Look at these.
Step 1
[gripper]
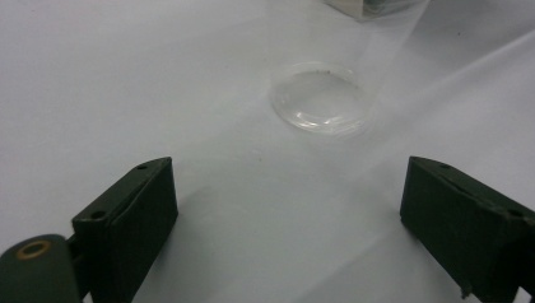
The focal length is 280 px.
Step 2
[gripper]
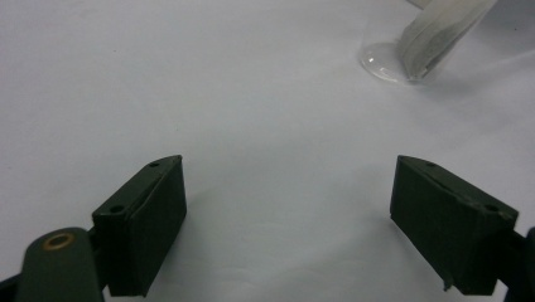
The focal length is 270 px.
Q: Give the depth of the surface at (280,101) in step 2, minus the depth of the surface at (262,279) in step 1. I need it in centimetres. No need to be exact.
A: 6 centimetres
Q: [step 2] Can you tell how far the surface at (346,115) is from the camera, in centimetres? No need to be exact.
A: 14 centimetres
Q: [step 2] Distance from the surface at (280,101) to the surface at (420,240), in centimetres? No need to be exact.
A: 9 centimetres
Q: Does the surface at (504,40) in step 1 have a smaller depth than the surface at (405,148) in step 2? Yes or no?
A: no
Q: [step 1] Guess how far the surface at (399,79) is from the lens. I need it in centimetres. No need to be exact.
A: 15 centimetres
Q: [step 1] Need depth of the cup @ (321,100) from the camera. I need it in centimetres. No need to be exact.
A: 14 centimetres
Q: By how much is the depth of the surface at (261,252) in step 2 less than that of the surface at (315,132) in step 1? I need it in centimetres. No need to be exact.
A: 3 centimetres
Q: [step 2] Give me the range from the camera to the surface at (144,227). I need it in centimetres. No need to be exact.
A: 7 centimetres
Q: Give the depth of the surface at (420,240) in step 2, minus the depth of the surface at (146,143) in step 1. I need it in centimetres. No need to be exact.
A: -4 centimetres
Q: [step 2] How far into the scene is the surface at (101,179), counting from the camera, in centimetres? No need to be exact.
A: 11 centimetres
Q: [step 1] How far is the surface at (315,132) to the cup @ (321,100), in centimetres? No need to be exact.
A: 2 centimetres
